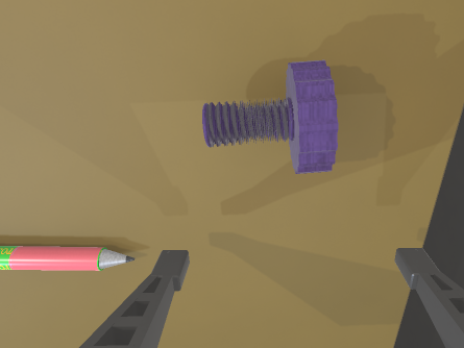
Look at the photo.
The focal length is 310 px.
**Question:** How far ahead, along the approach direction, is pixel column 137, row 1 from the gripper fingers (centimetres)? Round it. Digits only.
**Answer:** 2

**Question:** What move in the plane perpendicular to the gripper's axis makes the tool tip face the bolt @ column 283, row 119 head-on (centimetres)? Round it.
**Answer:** 1 to the left, then 6 up

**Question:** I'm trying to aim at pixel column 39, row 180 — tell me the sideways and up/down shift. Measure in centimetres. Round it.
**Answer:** 11 to the left, then 3 up

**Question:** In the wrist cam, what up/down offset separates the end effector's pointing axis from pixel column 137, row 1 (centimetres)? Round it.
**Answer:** 10 up

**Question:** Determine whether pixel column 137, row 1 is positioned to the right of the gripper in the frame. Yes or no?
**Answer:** no

